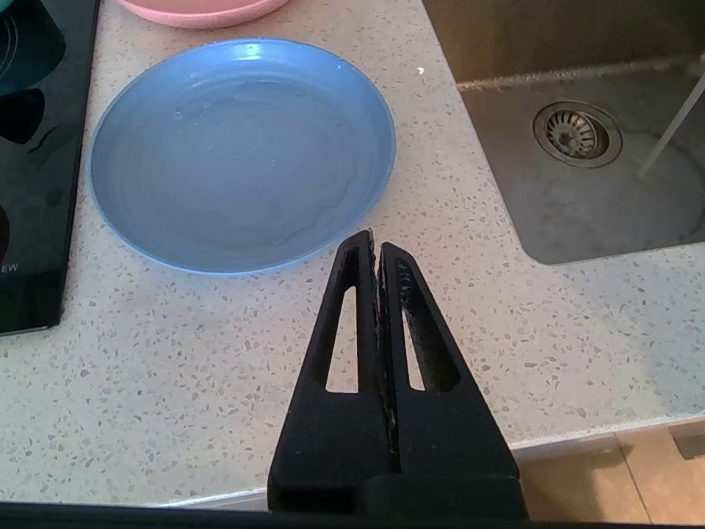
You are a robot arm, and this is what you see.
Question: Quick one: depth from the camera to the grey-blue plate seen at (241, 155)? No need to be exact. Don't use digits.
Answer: Thirty-six centimetres.

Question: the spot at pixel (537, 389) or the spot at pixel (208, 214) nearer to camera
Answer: The spot at pixel (537, 389).

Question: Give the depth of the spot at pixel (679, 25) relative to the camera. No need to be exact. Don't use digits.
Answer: Seventy centimetres.

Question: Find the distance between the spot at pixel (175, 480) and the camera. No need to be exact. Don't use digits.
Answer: Twenty-five centimetres.

